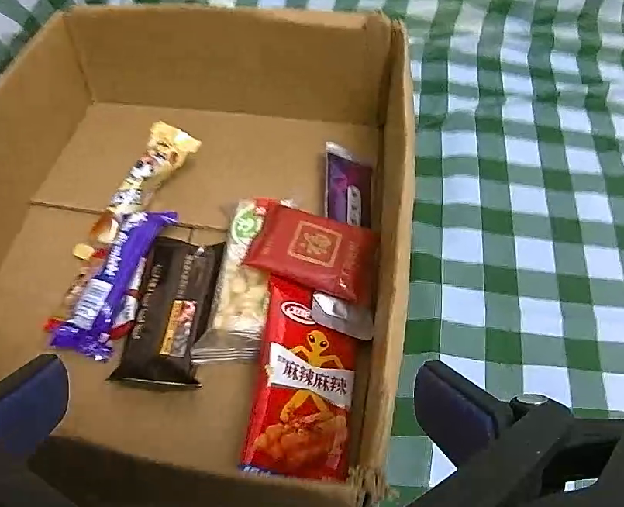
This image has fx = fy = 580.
<question>Estimate the distance from the camera to point (420,333).</question>
<answer>about 37.8 cm</answer>
<question>Could you tell me how far apart point (420,333) and point (526,25) really are?</question>
<answer>about 41.3 cm</answer>
<question>What's the camera depth reading for point (123,154)?</question>
<answer>about 44.6 cm</answer>
<question>Point (81,170) or point (63,308), which one's closer?</question>
<answer>point (63,308)</answer>
<question>From point (574,381), how far is point (165,25)?</question>
<answer>about 39.7 cm</answer>
<question>Compute the depth of point (165,25) in camera coordinates.</question>
<answer>about 42.3 cm</answer>
<question>Which of point (526,25) or point (574,381) is the shorter distance from the camera?</question>
<answer>point (574,381)</answer>
